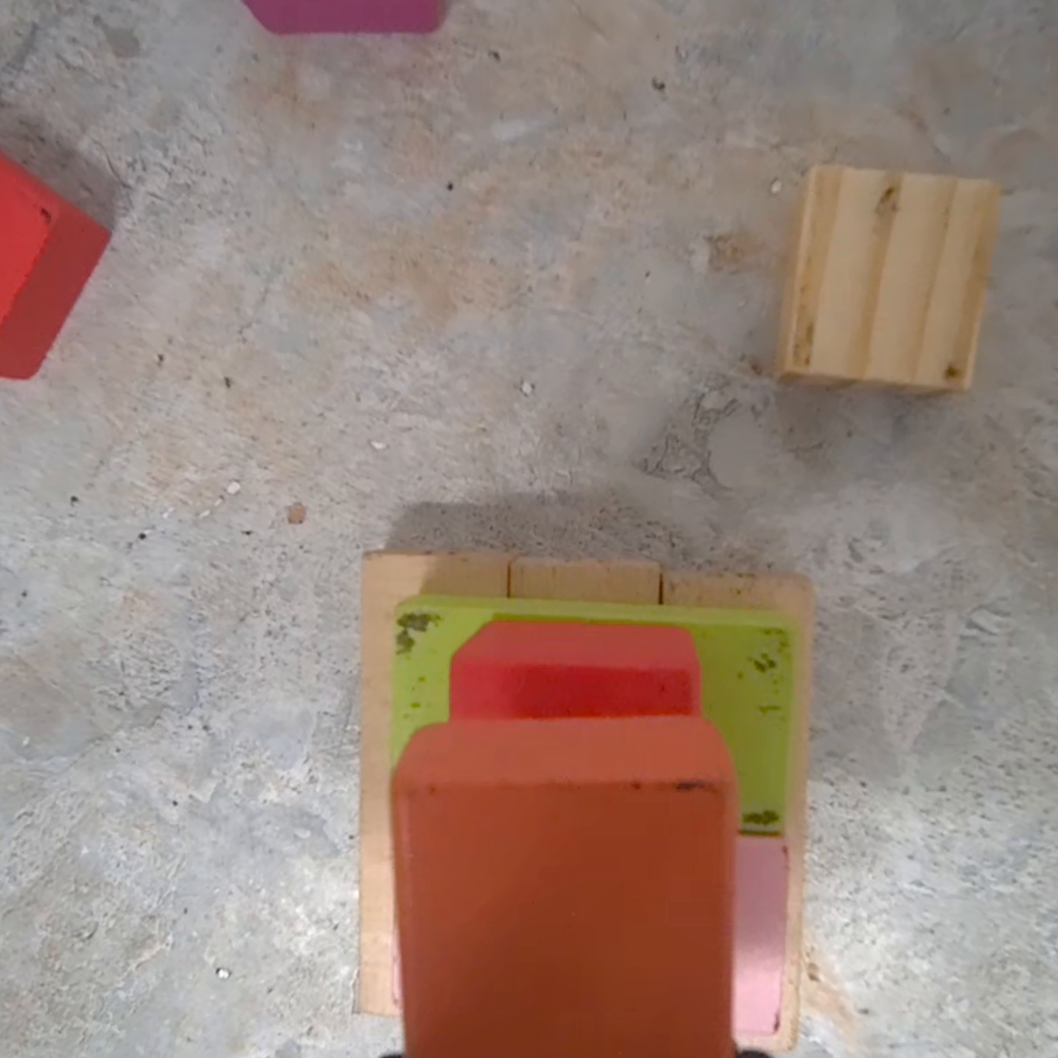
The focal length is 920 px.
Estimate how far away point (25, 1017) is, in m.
0.179
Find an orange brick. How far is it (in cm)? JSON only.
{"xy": [561, 947], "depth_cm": 8.0}
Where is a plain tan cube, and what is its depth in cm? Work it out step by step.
Pixel: (890, 274)
Edge pixels: (792, 268), (986, 289)
Span in pixels = sqrt((986 - 792)^2 + (289 - 268)^2) = 195 px
Physical span ≈ 3.0 cm
Distance = focal length * physical span / span in pixels = 920 * 3.0 / 195 = 14.2 cm
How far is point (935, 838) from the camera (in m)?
0.166
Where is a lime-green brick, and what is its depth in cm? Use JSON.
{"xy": [757, 694], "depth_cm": 13.6}
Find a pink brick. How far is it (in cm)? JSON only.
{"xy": [764, 947], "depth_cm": 13.8}
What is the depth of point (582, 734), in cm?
8.5
